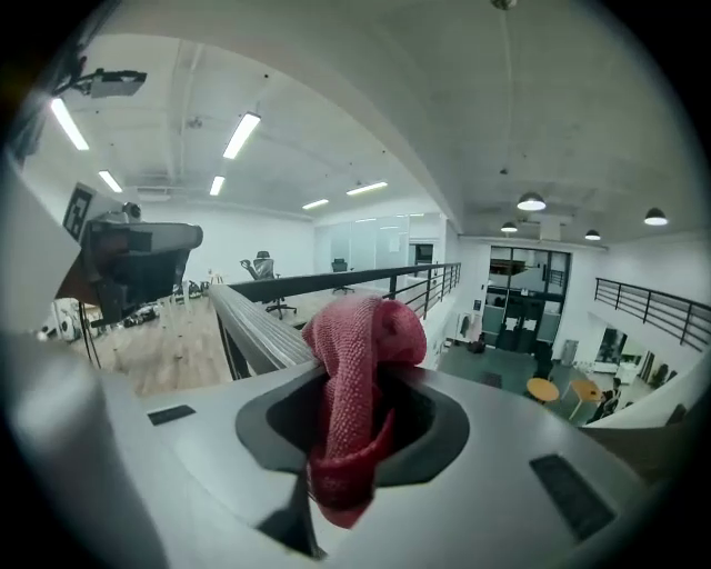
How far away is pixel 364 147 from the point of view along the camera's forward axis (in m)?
3.535

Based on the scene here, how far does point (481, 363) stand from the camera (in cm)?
533.6

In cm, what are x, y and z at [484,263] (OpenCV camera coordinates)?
(553.4, -66.4, 618.4)

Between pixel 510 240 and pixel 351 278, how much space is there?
7621 mm

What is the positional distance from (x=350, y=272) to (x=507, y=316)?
8.466m

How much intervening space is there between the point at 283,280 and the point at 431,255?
8403 millimetres

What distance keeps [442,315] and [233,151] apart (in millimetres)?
4797

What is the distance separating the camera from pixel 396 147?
1411 millimetres

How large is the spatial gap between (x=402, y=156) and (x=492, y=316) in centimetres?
800.2

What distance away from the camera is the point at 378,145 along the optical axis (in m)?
3.425

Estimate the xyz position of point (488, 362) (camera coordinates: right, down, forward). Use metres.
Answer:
(5.302, 3.352, 5.311)

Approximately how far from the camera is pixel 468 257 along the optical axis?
6603mm

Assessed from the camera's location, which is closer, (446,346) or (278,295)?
(278,295)

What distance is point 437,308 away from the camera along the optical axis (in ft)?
10.888

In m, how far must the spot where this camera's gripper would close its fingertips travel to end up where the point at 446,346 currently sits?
8.535

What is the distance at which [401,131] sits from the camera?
1.229 m

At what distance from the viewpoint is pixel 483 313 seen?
656.8 centimetres

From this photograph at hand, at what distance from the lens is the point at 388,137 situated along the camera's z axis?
1.265 meters

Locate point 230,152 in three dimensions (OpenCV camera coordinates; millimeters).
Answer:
(-2158, -2179, 2071)

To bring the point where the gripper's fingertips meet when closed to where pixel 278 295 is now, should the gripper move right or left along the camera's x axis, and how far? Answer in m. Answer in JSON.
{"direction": "left", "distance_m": 0.338}

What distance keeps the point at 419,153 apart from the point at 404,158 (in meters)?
0.180
